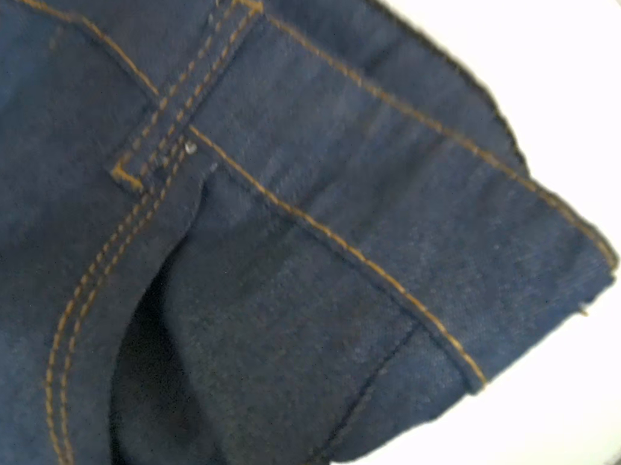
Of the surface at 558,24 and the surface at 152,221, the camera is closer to the surface at 152,221.
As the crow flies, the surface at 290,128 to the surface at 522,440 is 15cm.
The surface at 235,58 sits 12cm from the camera.
